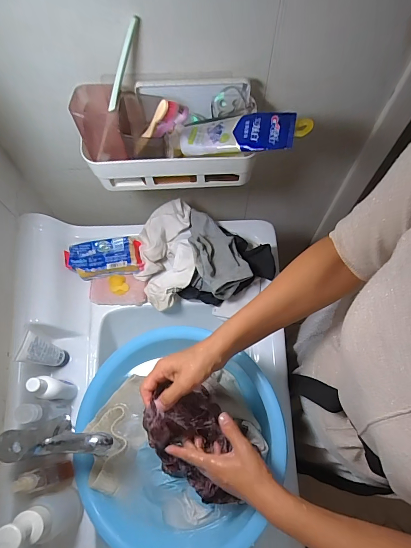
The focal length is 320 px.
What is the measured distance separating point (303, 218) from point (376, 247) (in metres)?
0.491

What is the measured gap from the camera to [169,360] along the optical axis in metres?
0.407

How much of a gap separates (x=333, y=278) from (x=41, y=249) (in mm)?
538

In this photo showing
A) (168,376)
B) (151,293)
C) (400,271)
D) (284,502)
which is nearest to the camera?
(400,271)

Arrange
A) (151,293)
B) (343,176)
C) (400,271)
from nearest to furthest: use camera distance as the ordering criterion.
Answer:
(400,271) → (151,293) → (343,176)

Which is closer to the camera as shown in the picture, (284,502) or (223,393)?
(284,502)

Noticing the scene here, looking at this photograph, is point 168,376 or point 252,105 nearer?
point 168,376

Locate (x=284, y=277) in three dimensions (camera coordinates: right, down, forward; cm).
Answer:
(10.2, 1.2, 41.7)

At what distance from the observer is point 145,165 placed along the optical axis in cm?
52.0

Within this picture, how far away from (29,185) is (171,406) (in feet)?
1.743

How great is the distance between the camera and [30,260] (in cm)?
64.4

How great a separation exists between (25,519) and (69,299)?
1.298 ft

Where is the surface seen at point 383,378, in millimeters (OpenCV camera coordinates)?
(145, 87, 243)

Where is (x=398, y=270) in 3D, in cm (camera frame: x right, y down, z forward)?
(15.1, 0.1, 25.1)

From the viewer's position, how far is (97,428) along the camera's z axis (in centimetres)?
53.6

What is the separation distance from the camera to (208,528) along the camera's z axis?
44.9 cm

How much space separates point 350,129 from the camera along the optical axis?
0.636 m

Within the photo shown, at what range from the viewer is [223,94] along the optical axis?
54.6 cm

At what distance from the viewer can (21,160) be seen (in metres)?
0.657

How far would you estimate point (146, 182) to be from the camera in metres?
0.560

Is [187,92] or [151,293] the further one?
[151,293]

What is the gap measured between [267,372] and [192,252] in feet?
0.878

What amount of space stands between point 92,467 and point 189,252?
0.425 metres
